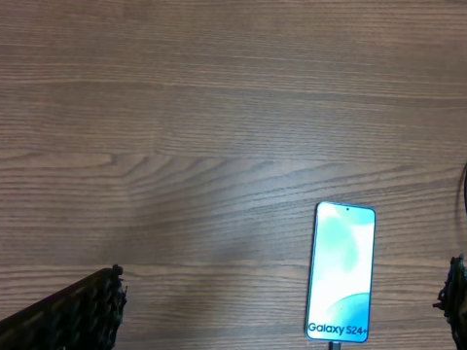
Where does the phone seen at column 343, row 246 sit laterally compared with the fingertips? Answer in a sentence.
The TCP must translate sideways to align with the phone, by 3.3 in to the right.

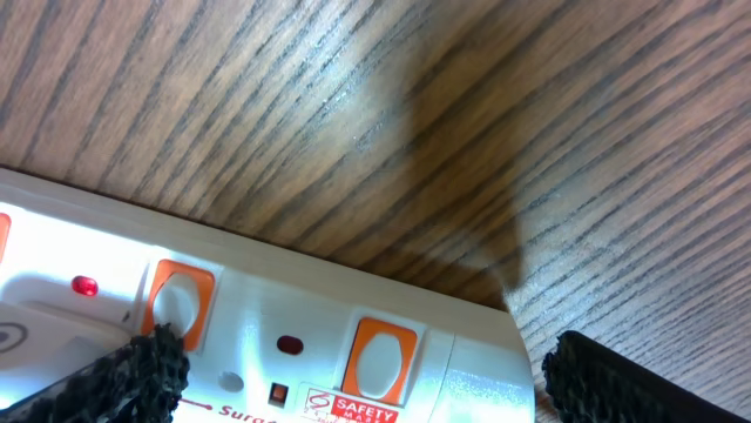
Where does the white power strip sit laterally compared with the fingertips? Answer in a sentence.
The TCP must translate sideways to align with the white power strip, by 0.5 in to the left.

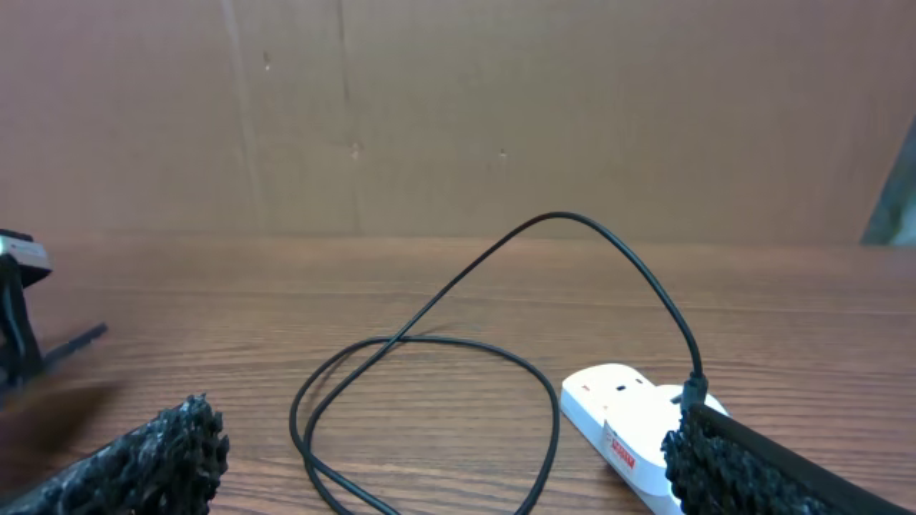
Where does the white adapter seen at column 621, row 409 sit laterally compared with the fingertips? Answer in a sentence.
The TCP must translate sideways to align with the white adapter seen at column 621, row 409, by 3.9 in to the right.

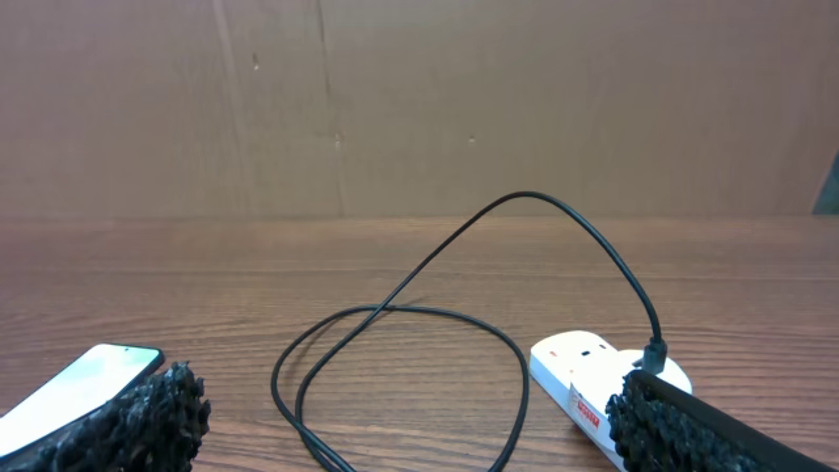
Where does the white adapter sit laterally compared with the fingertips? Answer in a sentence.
The TCP must translate sideways to align with the white adapter, by 4.2 in to the right.

